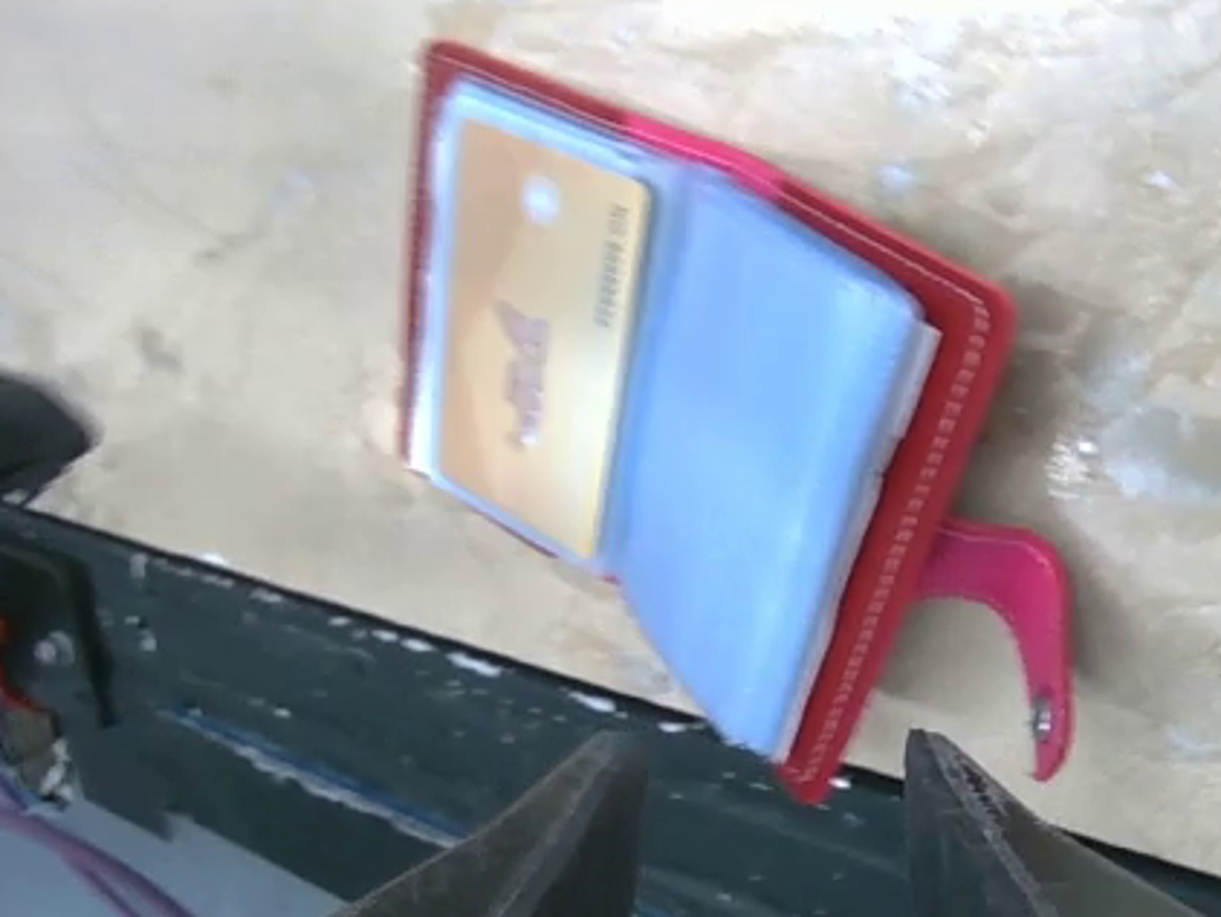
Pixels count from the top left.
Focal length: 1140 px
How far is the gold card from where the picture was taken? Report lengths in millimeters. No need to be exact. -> 236
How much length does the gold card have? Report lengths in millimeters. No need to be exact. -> 82
